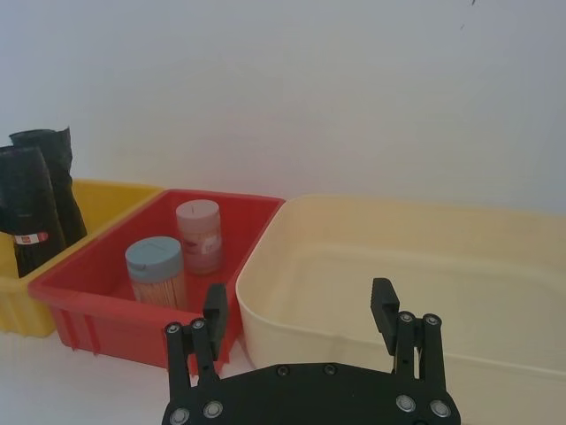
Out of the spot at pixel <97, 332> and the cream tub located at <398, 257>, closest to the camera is the spot at pixel <97, 332>.
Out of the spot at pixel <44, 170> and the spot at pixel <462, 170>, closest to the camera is the spot at pixel <44, 170>.
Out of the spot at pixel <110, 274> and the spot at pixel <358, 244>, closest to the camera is the spot at pixel <110, 274>.
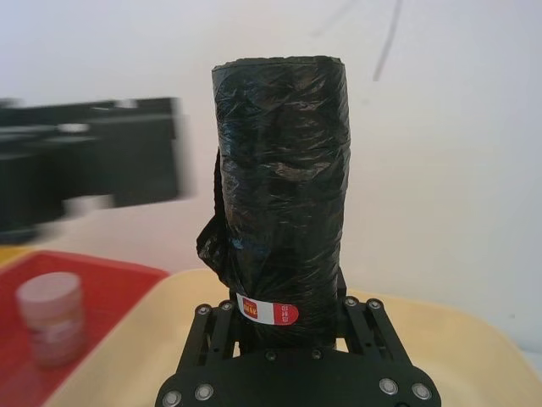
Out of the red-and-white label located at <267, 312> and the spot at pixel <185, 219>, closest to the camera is the red-and-white label located at <267, 312>.
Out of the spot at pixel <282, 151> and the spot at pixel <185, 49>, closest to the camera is the spot at pixel <282, 151>.
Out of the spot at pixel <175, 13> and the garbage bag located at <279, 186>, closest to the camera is the garbage bag located at <279, 186>.
